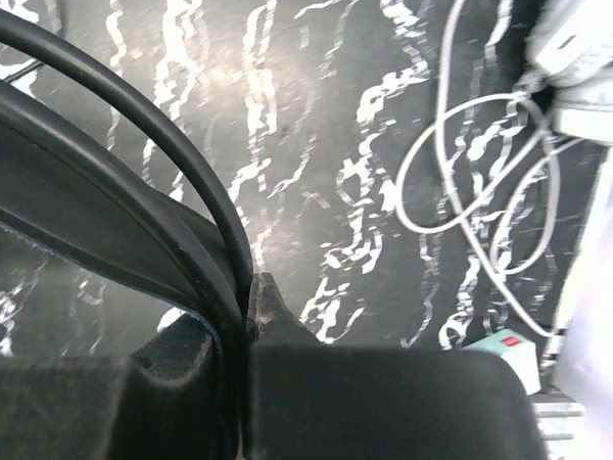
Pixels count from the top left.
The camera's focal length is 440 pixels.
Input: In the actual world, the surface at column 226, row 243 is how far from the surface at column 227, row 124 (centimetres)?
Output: 21.7 cm
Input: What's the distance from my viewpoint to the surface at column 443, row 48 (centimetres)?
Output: 35.2 cm
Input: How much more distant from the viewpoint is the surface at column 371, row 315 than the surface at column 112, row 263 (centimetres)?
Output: 30.7 cm
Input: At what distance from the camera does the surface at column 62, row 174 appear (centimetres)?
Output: 8.3 cm
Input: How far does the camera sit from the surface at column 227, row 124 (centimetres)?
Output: 31.3 cm
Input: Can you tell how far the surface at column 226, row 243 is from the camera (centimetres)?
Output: 11.4 cm
